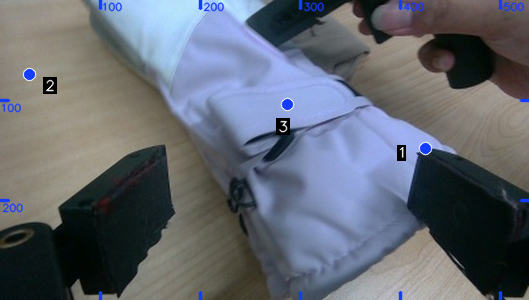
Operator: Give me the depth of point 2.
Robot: 179 millimeters
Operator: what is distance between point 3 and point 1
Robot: 55 millimeters
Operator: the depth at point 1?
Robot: 88 millimeters
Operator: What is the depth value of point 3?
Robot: 117 millimeters
